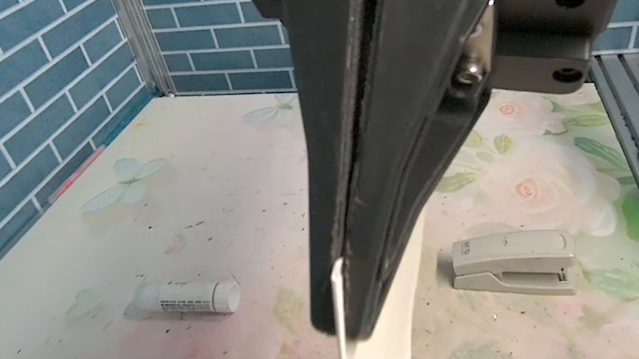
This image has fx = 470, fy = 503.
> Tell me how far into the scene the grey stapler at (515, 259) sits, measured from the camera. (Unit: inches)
~15.9 in
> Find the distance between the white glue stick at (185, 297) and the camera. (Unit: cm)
~44.6 cm
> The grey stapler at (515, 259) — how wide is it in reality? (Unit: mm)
~52 mm
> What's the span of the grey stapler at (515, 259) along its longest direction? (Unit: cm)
~10.1 cm
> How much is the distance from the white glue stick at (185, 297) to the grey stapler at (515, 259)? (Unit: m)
~0.302 m
